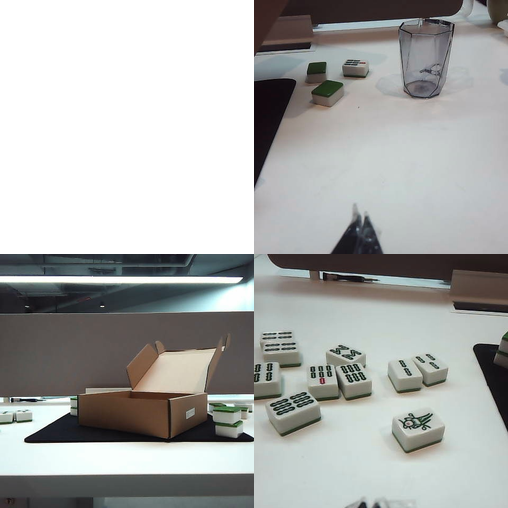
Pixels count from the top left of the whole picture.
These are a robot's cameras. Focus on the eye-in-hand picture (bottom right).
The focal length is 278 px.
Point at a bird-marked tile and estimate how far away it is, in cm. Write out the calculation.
Position in the image: (419, 429)
Edges: (394, 437), (441, 420)
Size in pixels = √((441 - 394)² + (437 - 420)²) = 50 px
True size ≈ 4.8 cm
Depth = focal length × true size / size in pixels = 278 × 4.8 / 50 = 26.7 cm
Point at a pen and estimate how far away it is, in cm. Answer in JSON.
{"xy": [349, 279], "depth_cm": 68.9}
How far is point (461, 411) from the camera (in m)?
0.323
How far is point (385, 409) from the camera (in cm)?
31.6
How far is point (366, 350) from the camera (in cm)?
42.0
